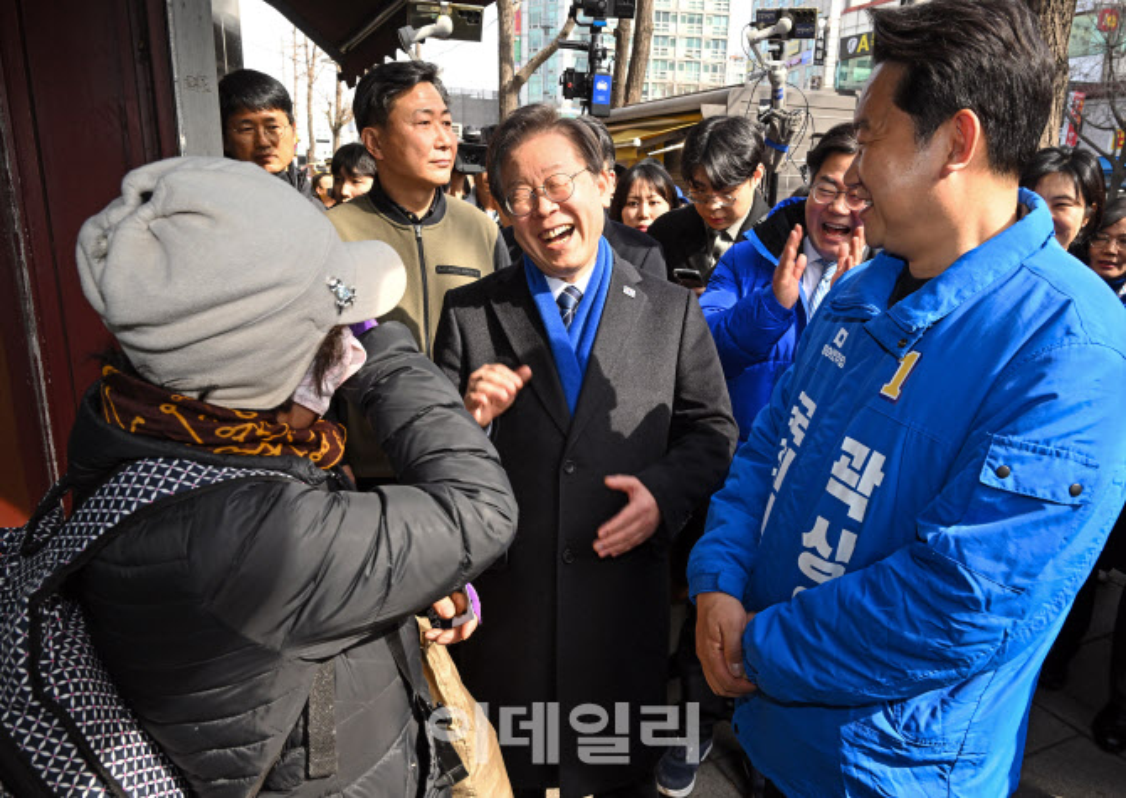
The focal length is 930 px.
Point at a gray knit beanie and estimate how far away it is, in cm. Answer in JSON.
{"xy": [226, 279], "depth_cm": 79.8}
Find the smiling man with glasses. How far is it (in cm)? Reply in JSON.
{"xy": [773, 289], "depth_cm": 152.3}
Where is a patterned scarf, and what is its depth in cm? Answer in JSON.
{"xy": [214, 424], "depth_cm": 83.4}
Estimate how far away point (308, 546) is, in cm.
80.9
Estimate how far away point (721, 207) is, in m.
2.047
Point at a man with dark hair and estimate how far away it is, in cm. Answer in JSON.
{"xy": [412, 212], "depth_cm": 181.5}
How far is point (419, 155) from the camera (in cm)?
178.5
